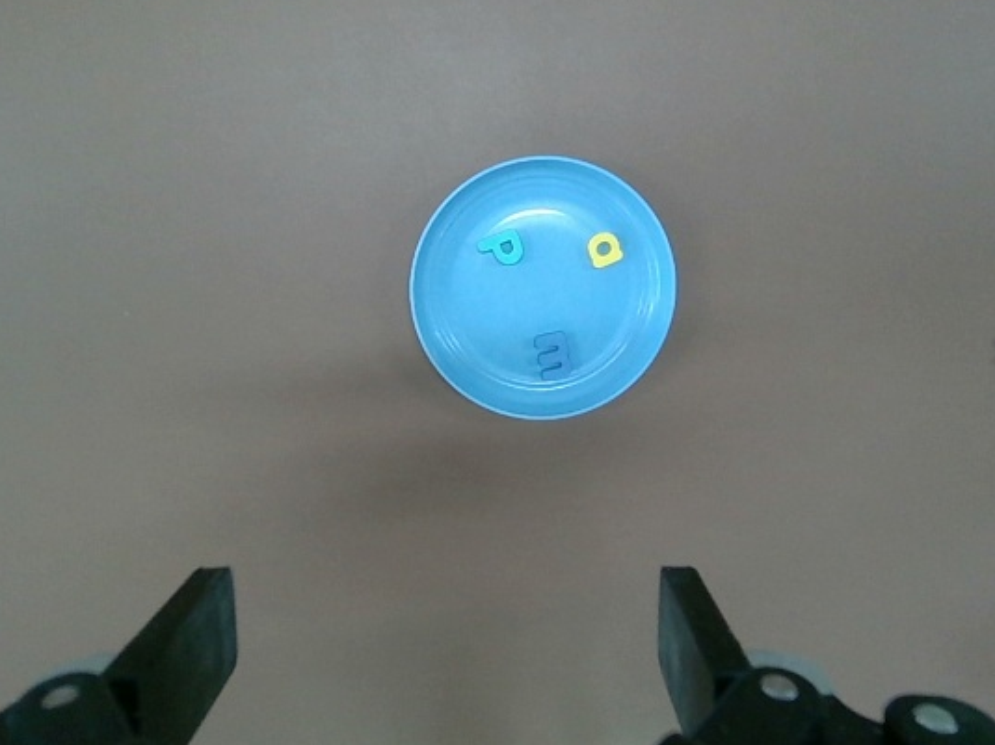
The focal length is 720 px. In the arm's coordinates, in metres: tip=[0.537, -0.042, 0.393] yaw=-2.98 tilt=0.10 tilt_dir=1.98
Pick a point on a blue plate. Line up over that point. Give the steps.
Blue plate: at (452, 320)
Spot straight below the gripper: (468, 297)
Gap right in the image ≈ -0.012 m
Gap up in the image ≈ -0.016 m
Image right, in the arm's axes = (cos(yaw), sin(yaw)) = (cos(-2.98), sin(-2.98)) = (-0.987, -0.161)
Image up, in the arm's axes = (-sin(yaw), cos(yaw)) = (0.161, -0.987)
Move = gap right × image right + gap up × image up = -0.012 × (-0.987, -0.161) + (-0.016) × (0.161, -0.987) = (0.009, 0.018) m
Target = tip + move = (0.537, -0.042) + (0.009, 0.018) = (0.546, -0.024) m
Length of the move = √(0.009² + 0.018²) = 0.02012 m
Already lined up (within 0.02 m)? 0.02012 ≥ 0.02, so no
